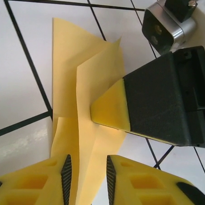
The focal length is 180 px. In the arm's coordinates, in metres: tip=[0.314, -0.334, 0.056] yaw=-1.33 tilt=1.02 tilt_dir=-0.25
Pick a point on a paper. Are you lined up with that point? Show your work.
Paper: at (74, 70)
Where the gripper would land if lowered straight down: (49, 164)
Offset right in the picture ≈ 0.017 m
Offset up in the picture ≈ 0.082 m
Picture right, in the arm's axes = (cos(yaw), sin(yaw)) = (cos(-1.33), sin(-1.33)) = (0.238, -0.971)
Picture up, in the arm's axes = (-sin(yaw), cos(yaw)) = (0.971, 0.238)
Move = offset right * picture right + offset up * picture up = 0.017 * (0.238, -0.971) + 0.082 * (0.971, 0.238) = (0.084, 0.003) m
Goal = tip + move = (0.314, -0.334) + (0.084, 0.003) = (0.398, -0.331) m
Distance to move = sqrt(0.084^2 + 0.003^2) = 0.084 m
Lined up (within 0.02 m)? 0.084 >= 0.02, so no
